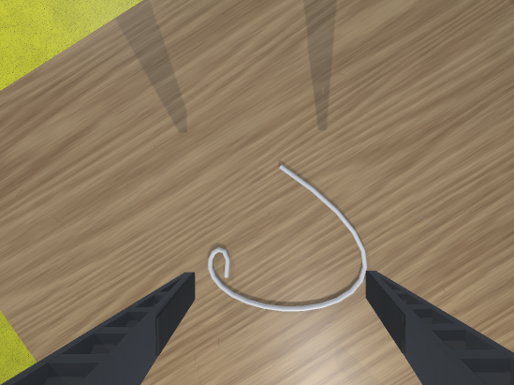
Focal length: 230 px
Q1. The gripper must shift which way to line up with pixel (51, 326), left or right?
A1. Left

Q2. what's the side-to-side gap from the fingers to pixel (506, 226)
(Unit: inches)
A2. 8 in right

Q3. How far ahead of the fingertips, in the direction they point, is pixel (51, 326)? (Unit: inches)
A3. ~3 in

